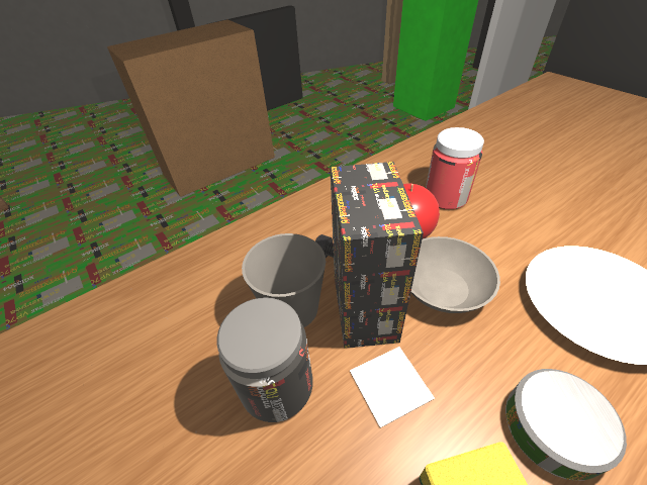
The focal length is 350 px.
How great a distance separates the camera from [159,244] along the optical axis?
1.765 m

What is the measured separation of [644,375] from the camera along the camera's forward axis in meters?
0.357

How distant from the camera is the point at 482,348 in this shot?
15.20 inches

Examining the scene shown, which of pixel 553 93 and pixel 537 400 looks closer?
pixel 537 400

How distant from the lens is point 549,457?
28.6cm

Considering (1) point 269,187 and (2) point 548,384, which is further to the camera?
(1) point 269,187

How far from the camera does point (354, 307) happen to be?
338 millimetres

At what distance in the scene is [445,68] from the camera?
233.8 cm

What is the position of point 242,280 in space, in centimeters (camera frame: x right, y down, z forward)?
(-10.9, 5.1, 47.0)

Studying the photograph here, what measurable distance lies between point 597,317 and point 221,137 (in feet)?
6.341

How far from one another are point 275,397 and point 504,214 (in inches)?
17.06

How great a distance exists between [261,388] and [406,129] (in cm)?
244.3

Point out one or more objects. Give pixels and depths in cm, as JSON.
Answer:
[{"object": "box", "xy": [372, 252], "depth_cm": 28.4}, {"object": "tile", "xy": [390, 386], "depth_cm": 35.9}, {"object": "bowl", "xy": [454, 276], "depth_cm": 45.3}, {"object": "can", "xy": [565, 424], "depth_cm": 29.7}]

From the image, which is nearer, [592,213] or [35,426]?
[35,426]

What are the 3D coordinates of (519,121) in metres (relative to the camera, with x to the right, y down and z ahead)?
(0.409, -0.253, 0.736)

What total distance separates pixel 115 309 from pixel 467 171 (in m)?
0.504

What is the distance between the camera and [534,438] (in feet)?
0.962

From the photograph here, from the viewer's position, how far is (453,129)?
51.0cm
